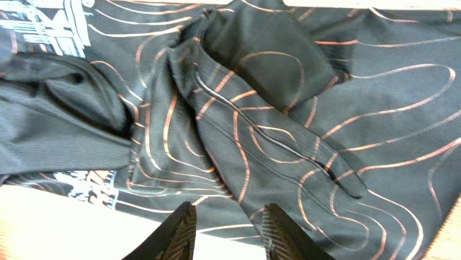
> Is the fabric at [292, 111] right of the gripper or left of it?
right
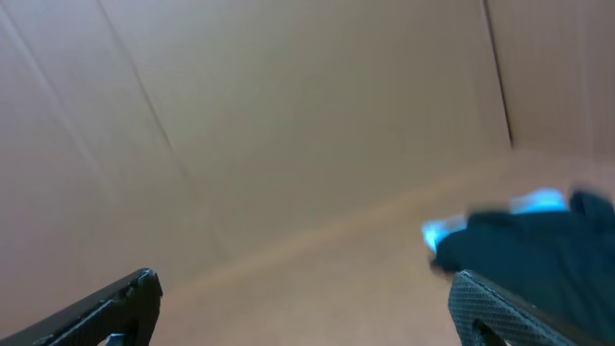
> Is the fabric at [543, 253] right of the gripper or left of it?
right
